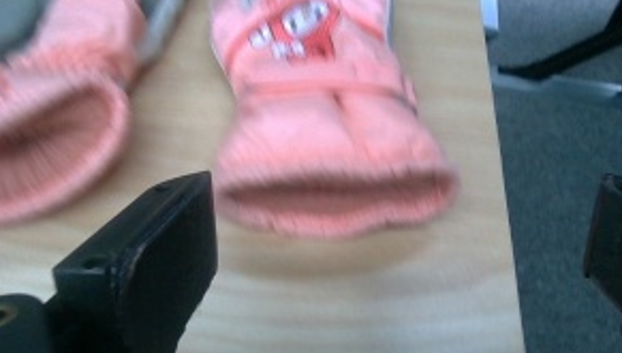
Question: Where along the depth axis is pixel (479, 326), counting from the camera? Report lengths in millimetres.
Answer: About 181 millimetres

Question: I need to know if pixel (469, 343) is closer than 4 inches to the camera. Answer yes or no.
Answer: No

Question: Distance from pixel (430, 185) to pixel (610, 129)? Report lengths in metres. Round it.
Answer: About 1.18 metres

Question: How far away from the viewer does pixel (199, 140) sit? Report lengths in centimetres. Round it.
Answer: About 24 centimetres

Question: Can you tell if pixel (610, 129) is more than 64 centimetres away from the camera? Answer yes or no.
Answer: Yes

